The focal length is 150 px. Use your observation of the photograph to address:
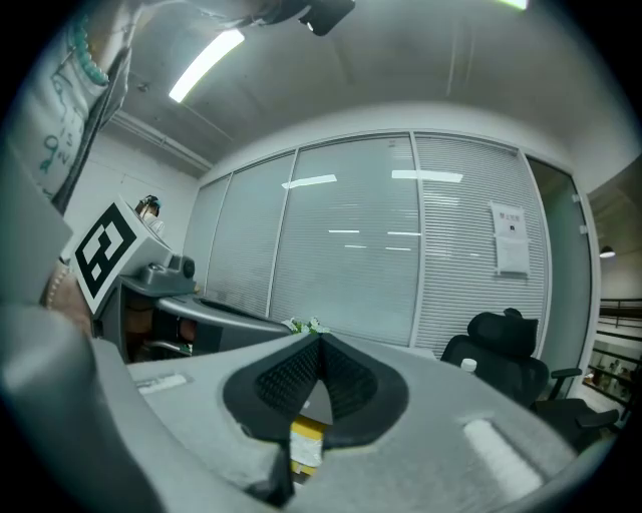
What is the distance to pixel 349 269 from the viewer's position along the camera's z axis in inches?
40.98

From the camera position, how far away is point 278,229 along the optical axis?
1319 millimetres

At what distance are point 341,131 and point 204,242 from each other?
224.5cm

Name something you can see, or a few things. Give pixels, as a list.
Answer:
- yellow drawer (305, 440)

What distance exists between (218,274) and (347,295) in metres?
1.537

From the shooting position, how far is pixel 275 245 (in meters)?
1.312

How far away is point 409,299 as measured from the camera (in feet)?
2.836

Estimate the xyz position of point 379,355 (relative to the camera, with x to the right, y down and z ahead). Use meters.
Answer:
(0.030, 0.051, 0.068)

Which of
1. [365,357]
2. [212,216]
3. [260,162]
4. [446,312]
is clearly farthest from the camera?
[212,216]

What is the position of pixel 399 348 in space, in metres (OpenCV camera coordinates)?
(0.467, 0.552, 0.780)

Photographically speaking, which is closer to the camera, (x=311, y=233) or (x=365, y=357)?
(x=365, y=357)

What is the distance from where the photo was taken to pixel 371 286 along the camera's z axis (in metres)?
0.968

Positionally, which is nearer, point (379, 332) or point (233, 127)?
point (379, 332)

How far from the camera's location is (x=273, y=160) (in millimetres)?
1558

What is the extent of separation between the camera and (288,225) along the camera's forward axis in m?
1.301

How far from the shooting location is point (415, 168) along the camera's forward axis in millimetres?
955

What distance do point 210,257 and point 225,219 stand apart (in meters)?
0.528

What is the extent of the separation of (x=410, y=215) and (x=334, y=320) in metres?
0.903
